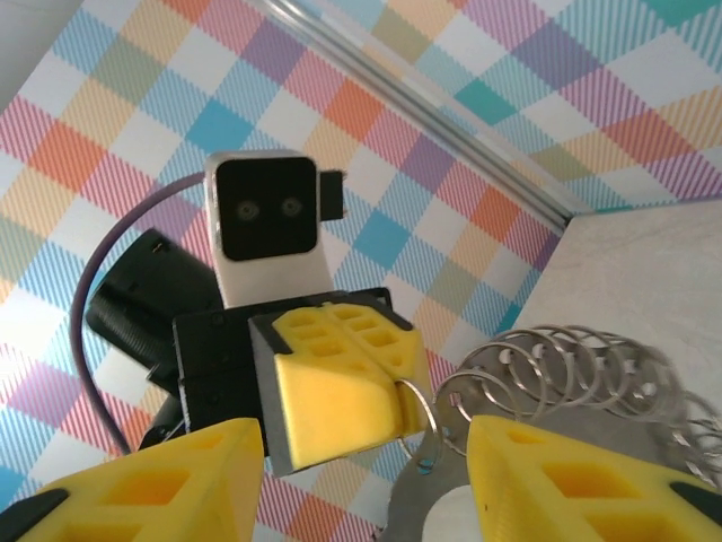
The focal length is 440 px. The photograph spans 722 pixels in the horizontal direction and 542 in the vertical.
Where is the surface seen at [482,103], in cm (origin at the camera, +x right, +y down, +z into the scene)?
(21.2, -28.3, 73.8)

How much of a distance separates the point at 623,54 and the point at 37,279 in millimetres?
891

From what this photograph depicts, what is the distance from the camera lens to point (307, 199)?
0.185 m

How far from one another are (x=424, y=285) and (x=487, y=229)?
176 millimetres

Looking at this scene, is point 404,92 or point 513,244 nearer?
point 404,92

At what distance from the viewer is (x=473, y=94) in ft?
2.394

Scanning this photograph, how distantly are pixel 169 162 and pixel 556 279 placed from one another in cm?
71.7

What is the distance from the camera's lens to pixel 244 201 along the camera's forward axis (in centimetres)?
17.4

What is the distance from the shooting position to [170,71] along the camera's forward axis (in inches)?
29.51

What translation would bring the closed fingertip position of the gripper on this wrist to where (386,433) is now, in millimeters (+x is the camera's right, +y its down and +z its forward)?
(7, 7, 24)

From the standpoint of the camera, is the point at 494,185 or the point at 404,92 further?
the point at 494,185

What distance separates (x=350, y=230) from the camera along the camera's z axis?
2.723ft

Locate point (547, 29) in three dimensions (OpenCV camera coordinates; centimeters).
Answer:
(23.3, -29.4, 53.2)

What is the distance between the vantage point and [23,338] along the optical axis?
0.713m

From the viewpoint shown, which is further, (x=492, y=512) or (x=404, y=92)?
(x=404, y=92)

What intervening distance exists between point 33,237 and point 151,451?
2.644ft

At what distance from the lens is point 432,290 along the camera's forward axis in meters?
0.873

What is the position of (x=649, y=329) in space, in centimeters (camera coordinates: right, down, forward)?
(38.8, 7.5, 58.0)

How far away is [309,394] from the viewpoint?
126 mm

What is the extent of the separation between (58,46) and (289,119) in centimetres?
38.2

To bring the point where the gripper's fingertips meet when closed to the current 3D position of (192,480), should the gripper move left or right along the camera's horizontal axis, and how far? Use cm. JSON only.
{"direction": "left", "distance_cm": 2.6}

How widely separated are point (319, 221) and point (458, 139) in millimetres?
731

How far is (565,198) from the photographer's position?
2.832ft

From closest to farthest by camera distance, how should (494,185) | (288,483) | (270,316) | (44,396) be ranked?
1. (270,316)
2. (44,396)
3. (288,483)
4. (494,185)

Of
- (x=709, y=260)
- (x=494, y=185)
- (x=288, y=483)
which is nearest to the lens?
(x=709, y=260)

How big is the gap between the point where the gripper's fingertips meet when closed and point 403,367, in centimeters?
3.7

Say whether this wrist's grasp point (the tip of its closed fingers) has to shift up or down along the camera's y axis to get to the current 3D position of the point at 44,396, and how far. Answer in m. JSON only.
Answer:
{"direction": "down", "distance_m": 0.170}
